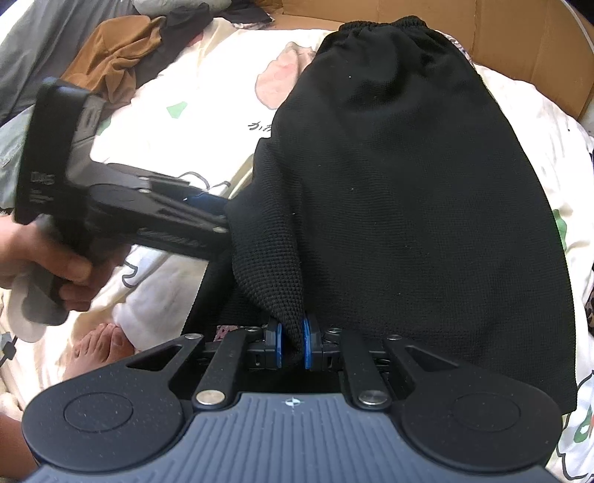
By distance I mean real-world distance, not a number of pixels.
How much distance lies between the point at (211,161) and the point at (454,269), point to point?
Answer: ~27.9 centimetres
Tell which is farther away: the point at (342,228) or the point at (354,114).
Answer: That's the point at (354,114).
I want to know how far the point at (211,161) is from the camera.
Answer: It's 30.4 centimetres away.
